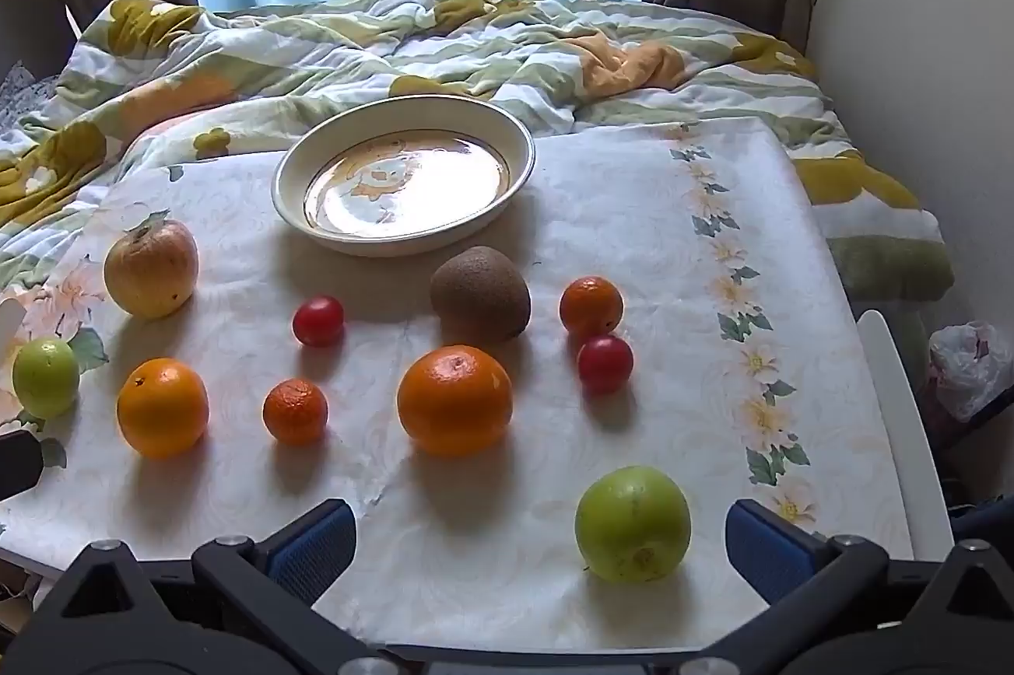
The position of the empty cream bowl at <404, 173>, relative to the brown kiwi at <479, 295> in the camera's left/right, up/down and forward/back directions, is 7.4 centimeters to the left, 11.5 centimeters up and 11.6 centimeters forward.
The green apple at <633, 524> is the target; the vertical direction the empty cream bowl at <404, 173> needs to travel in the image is down.
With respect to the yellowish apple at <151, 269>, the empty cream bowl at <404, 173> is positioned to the right in the frame.
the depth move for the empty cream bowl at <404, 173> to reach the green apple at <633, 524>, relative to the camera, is closer
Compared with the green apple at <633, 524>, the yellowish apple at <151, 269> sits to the left in the photo.
